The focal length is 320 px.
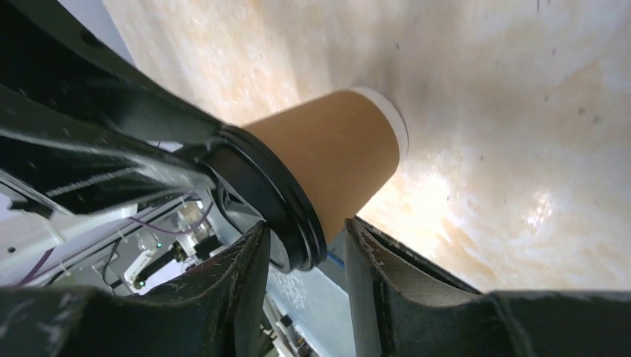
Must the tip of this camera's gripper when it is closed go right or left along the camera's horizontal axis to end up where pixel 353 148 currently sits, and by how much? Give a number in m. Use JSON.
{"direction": "right", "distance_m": 0.024}

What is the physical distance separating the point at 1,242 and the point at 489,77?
0.528m

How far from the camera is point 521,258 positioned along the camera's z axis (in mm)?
176

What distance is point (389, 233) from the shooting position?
0.267 metres

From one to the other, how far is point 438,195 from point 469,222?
0.078 feet

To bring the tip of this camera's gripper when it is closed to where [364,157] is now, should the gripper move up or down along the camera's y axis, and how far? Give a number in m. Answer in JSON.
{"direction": "up", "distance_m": 0.033}

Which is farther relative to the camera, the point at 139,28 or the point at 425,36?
the point at 139,28

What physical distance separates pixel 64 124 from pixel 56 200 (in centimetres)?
4.6

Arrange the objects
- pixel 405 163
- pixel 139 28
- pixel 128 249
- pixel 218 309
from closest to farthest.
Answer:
pixel 218 309 → pixel 405 163 → pixel 139 28 → pixel 128 249

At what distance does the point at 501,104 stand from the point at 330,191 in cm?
8.5

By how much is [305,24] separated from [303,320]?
2.089 feet

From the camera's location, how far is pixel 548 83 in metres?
0.123

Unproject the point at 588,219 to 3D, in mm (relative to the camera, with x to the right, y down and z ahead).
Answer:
(119, 17, 138)

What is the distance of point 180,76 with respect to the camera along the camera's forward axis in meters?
0.477

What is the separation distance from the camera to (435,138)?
0.179m

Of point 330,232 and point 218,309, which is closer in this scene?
point 218,309

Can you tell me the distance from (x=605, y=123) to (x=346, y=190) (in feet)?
0.343

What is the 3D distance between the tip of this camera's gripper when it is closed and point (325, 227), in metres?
0.012

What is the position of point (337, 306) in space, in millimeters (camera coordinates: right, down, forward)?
(31, 181, 460)

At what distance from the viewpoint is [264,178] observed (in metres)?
0.144

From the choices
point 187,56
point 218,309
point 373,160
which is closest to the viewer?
point 218,309

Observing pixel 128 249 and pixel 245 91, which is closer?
pixel 245 91

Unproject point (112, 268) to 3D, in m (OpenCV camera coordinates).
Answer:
(-0.553, 0.238, 0.867)

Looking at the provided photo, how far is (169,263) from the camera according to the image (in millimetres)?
1581

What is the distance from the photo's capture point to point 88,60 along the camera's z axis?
150mm

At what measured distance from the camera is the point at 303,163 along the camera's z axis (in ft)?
0.491

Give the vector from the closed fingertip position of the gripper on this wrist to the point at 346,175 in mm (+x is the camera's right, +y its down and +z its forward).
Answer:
(19, -23, 12)
